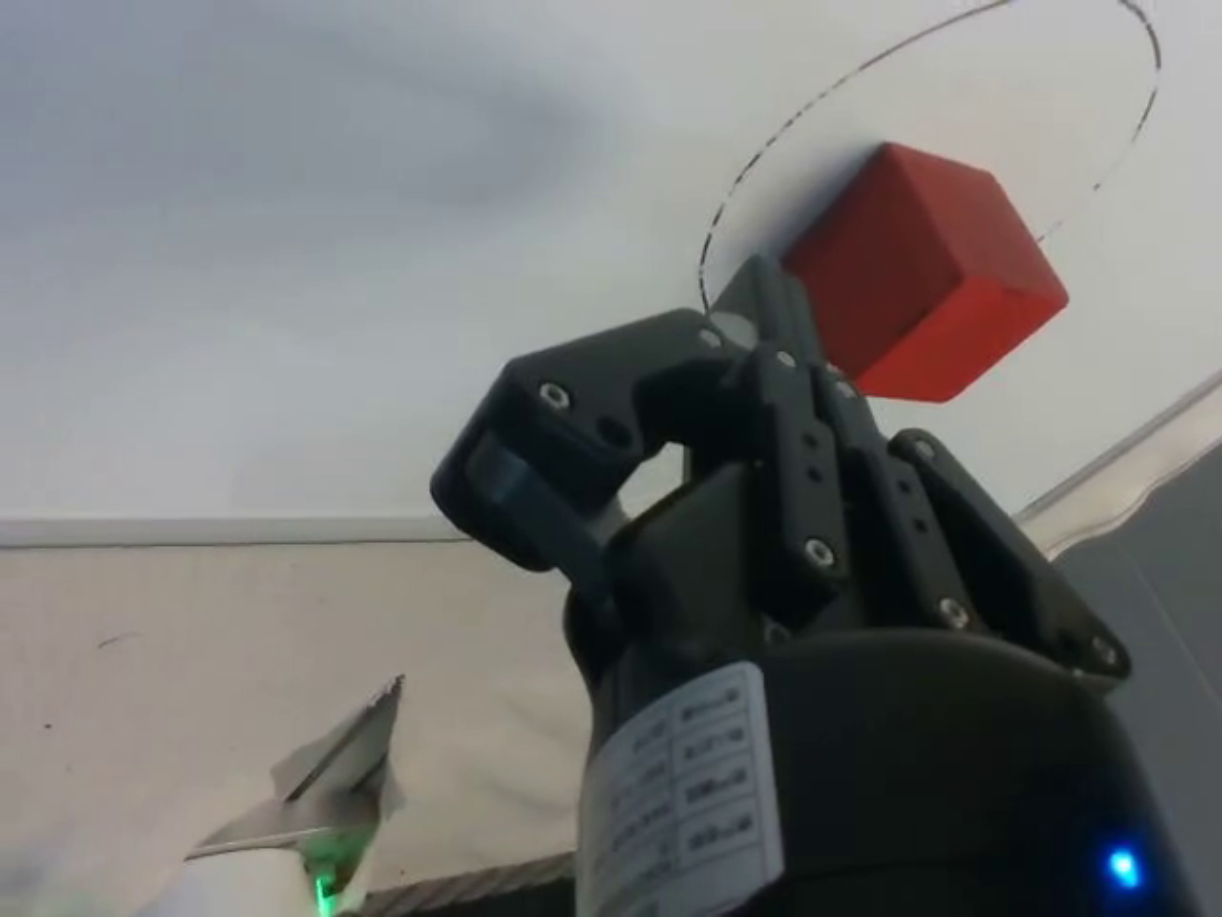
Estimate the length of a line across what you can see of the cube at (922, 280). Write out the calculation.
Physical size ≈ 6.8 cm
Opposite edges: (844, 184), (992, 366)
Size in pixels = √((992 − 844)² + (366 − 184)²) = 235 px
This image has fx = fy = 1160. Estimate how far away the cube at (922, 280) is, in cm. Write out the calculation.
Distance from the camera = focal length × physical size ÷ size in pixels = 1160 × 6.8 ÷ 235 = 33.6 cm
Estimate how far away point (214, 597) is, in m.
0.43
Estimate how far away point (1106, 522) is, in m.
0.69
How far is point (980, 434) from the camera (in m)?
0.52
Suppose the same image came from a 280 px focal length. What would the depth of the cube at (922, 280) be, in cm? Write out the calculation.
Distance from the camera = focal length × physical size ÷ size in pixels = 280 × 6.8 ÷ 235 = 8.1 cm
